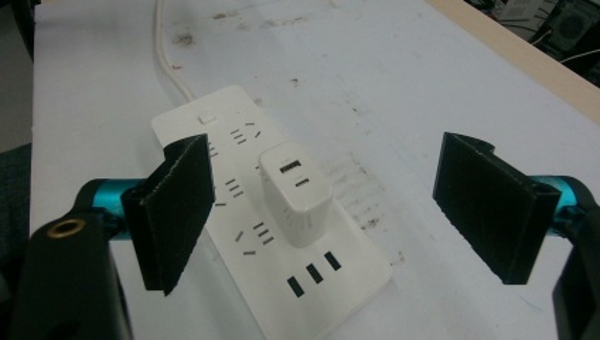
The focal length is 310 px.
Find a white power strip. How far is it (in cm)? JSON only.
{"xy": [307, 285], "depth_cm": 18.5}
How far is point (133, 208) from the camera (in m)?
0.07
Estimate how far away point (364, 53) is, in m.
0.37
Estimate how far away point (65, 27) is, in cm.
39.5
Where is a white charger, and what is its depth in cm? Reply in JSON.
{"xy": [296, 187], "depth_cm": 16.6}
